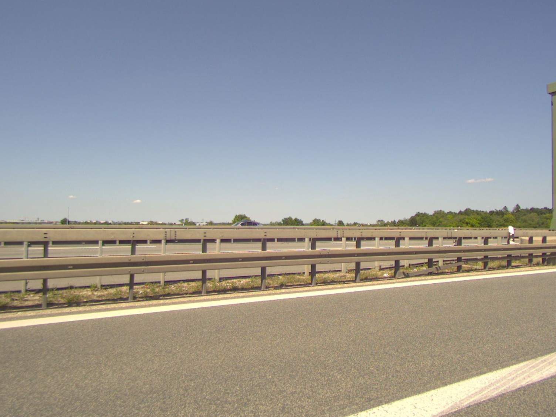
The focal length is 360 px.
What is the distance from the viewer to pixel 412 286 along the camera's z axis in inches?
303

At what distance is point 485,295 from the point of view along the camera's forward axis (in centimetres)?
706

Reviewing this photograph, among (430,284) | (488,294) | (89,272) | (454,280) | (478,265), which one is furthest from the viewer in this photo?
(478,265)

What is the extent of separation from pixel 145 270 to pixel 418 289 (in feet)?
17.3

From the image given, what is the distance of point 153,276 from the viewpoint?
9.64 m

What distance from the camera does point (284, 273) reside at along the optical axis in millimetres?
9797

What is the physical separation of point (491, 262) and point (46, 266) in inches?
526

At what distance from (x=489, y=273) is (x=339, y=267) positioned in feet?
12.9

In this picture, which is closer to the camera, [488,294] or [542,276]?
[488,294]

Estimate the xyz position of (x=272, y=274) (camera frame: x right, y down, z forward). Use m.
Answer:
(-0.15, 1.69, 9.67)

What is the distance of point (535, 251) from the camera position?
13370mm

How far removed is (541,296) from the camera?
278 inches

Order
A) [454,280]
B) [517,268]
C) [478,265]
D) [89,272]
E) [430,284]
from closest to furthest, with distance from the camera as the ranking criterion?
[89,272]
[430,284]
[454,280]
[517,268]
[478,265]

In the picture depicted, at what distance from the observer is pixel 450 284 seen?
8.16m

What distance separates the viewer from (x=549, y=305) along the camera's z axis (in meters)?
6.37

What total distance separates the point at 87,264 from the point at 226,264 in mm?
2428

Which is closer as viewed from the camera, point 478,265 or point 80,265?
point 80,265

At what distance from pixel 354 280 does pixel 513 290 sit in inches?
125

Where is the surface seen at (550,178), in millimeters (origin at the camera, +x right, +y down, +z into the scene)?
(11564, -1216, 15998)

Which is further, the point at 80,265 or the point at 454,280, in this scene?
the point at 454,280

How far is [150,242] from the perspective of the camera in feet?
26.7

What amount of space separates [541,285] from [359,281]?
3948 mm

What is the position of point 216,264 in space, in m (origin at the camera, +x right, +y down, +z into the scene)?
(-1.19, 1.03, 6.95)
